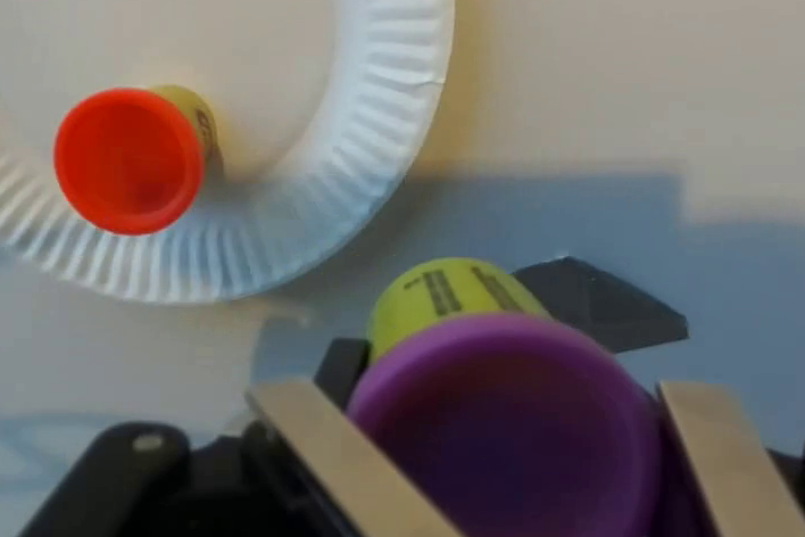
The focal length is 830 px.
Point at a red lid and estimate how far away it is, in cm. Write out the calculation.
Position in the image: (125, 153)
Endpoints: (54, 162), (202, 162)
Apparent size = 202 - 54 = 148 px
True size ≈ 5.1 cm
Depth = focal length · true size / apparent size = 830 · 5.1 / 148 = 28.6 cm
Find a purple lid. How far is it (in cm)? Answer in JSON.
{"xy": [499, 405], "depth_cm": 12.7}
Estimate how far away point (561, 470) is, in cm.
12.8
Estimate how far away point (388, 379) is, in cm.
12.6
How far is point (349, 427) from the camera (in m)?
0.110
